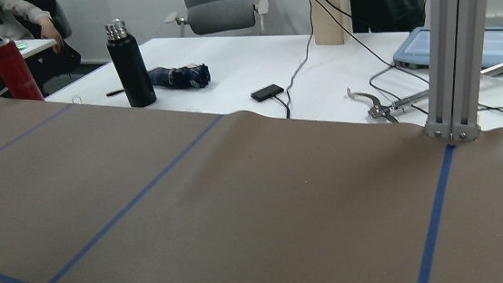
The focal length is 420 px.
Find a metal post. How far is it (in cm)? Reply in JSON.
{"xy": [453, 25], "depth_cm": 49.7}
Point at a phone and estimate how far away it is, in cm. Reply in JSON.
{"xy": [268, 92], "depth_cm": 103.8}
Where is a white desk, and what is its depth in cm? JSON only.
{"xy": [318, 63], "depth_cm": 116.8}
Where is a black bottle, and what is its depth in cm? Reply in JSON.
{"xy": [128, 63], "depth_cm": 104.0}
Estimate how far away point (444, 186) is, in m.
0.510
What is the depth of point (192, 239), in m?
0.506
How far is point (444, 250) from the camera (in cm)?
43.0
